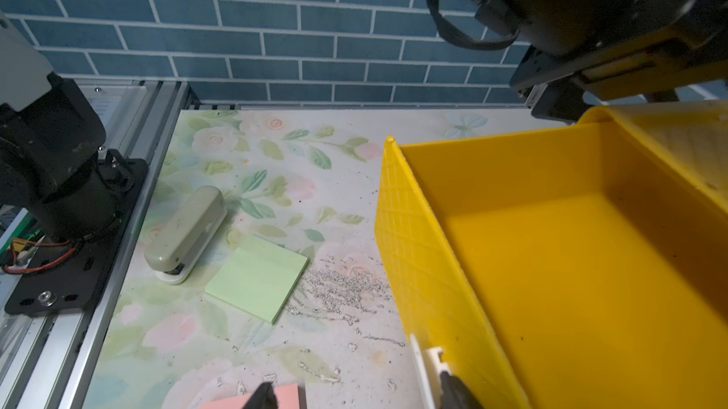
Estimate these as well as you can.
the green note at pixel [254, 283] left-right relation to gripper = left
sideways move to the yellow plastic drawer at pixel [576, 249] (millimetres; use signs: + is right) = 133
tool tip to the green note at pixel [254, 283] along axis (millimetres) = 187
